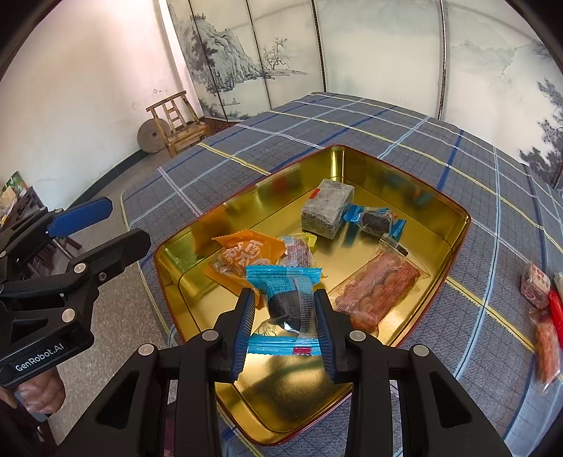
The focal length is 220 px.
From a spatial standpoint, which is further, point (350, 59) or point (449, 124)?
point (350, 59)

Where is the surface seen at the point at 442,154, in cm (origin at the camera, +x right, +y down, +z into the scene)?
(29.2, -15.3, 29.2)

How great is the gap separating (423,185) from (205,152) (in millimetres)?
392

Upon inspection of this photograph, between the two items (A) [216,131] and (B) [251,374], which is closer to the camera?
(B) [251,374]

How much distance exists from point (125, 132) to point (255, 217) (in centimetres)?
300.5

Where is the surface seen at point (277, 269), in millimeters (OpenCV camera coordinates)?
(-3, 17, 121)

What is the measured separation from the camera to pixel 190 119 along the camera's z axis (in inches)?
74.01

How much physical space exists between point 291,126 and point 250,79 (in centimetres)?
103.5

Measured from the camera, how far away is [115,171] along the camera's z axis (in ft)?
7.172

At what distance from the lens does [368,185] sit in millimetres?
238

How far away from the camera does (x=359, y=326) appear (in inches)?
5.11

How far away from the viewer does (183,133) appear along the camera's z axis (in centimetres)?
162.2

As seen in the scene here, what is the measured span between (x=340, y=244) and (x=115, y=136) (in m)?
3.104

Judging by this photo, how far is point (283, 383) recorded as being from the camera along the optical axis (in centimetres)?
13.1

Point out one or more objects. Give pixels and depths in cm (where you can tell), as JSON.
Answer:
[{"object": "blue-wrapped snack", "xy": [288, 299], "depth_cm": 10.6}, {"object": "small pink-patterned cube", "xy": [534, 285]}, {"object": "orange packet", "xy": [246, 250], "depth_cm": 16.9}, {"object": "gold tin", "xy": [453, 246]}]

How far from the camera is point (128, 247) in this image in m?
0.100

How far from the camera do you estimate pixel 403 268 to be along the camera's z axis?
150 mm

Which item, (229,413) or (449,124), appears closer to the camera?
(229,413)
